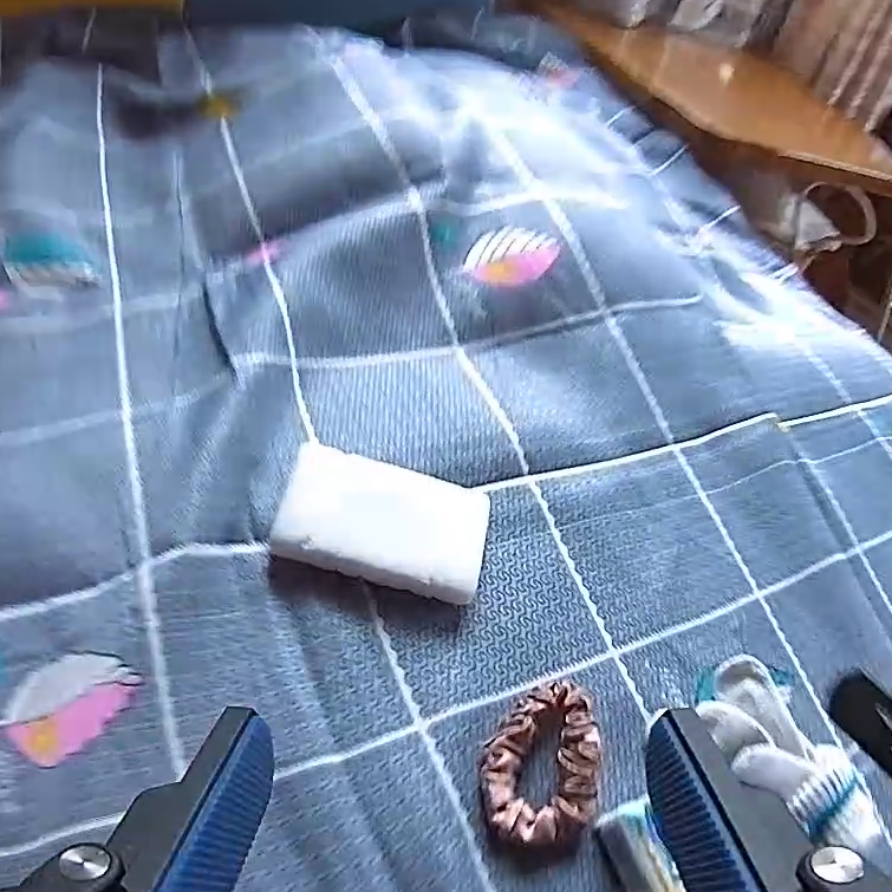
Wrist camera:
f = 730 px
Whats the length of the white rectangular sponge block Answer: 9.7 centimetres.
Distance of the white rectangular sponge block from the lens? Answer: 32.8 centimetres.
